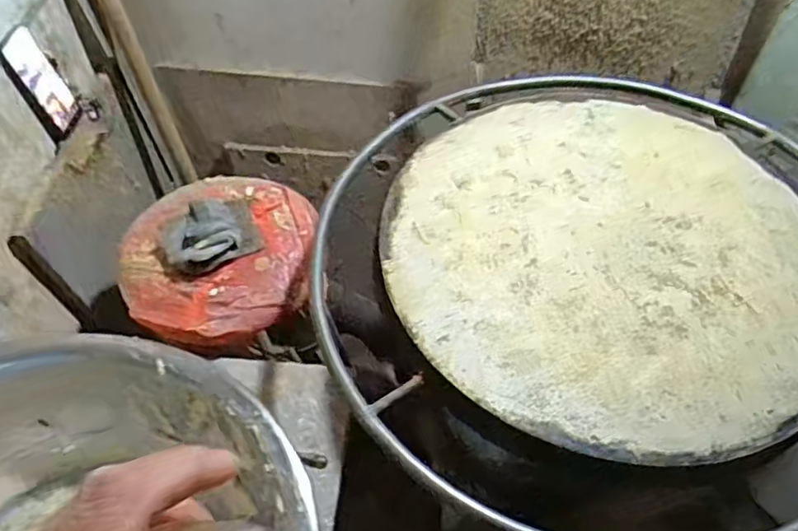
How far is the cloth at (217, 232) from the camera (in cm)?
93.1
